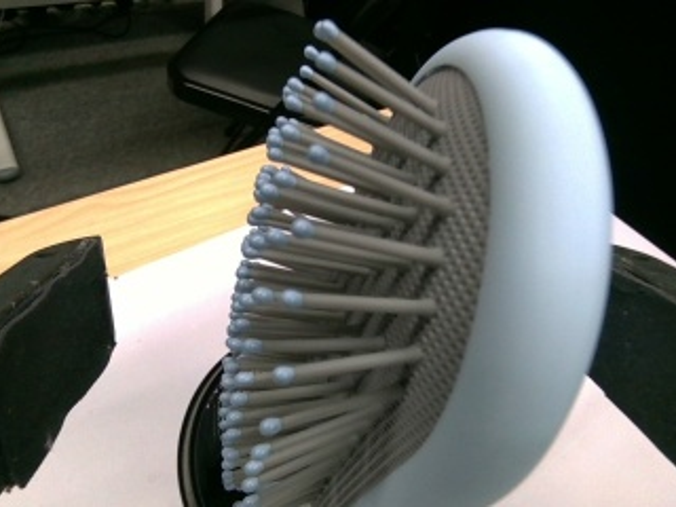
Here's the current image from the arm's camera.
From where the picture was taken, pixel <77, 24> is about 5 feet away.
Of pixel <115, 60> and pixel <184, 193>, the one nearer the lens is pixel <184, 193>.
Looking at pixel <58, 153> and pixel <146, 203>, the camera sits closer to pixel <146, 203>.
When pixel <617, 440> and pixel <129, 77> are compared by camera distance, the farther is pixel <129, 77>.
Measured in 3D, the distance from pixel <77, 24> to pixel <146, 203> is 6 feet.
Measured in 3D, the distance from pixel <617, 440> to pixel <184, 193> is 1 foot.
